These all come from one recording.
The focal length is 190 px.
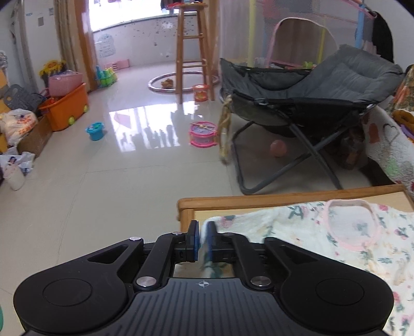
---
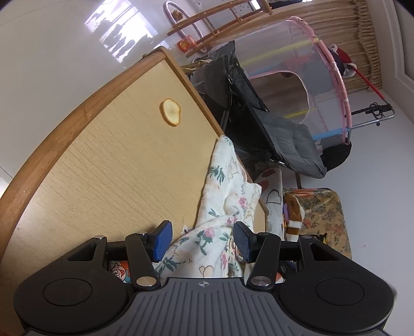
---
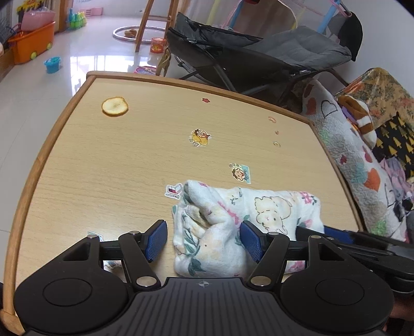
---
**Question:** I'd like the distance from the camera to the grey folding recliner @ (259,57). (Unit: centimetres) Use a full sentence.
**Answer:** The scene depth at the grey folding recliner @ (259,57) is 58 cm.

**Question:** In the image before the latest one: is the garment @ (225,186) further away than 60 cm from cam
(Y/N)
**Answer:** N

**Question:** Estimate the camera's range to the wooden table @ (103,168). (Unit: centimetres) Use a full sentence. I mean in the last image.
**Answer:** Relative to the camera, the wooden table @ (103,168) sits at a depth of 18 cm.

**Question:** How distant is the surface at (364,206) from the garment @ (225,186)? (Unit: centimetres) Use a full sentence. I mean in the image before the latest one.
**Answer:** Taking depth into account, the garment @ (225,186) and the surface at (364,206) are 175 cm apart.

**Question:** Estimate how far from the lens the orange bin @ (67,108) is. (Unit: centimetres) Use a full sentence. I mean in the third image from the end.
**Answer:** The distance from the camera to the orange bin @ (67,108) is 137 cm.

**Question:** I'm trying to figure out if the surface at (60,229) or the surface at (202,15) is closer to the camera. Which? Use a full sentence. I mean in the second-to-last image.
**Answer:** Of the surface at (60,229) and the surface at (202,15), the camera is closer to the surface at (60,229).

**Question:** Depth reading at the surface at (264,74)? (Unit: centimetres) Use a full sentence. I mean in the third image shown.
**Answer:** The surface at (264,74) lies at roughly 66 cm from the camera.

